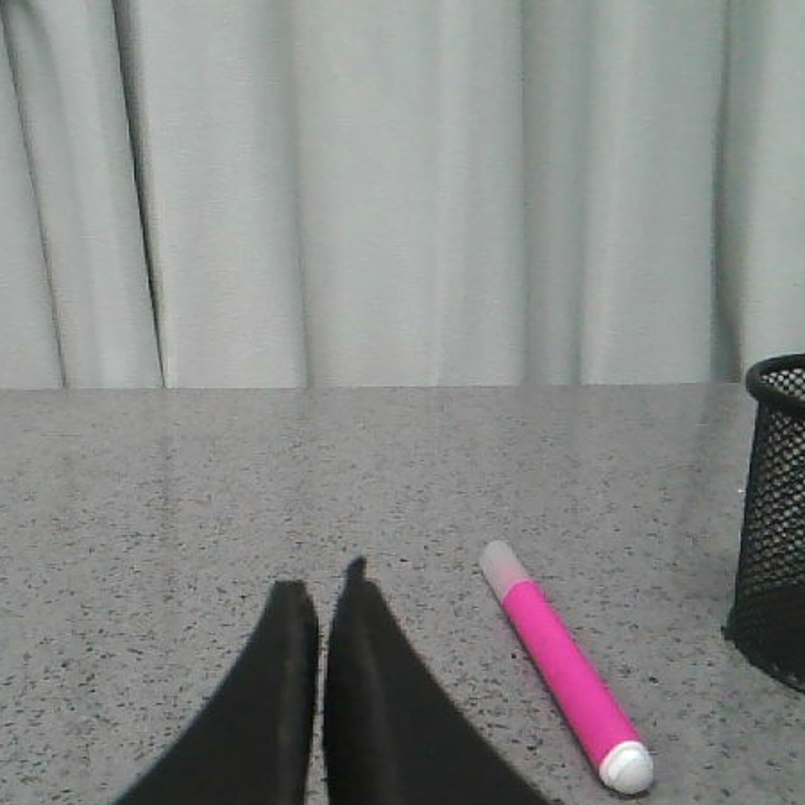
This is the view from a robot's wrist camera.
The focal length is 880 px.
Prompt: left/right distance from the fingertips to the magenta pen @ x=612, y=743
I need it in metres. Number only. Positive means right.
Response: 0.082

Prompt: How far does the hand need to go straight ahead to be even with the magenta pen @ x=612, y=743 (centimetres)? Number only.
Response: 10.1

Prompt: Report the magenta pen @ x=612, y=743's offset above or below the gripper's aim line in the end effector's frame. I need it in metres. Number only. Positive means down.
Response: 0.107

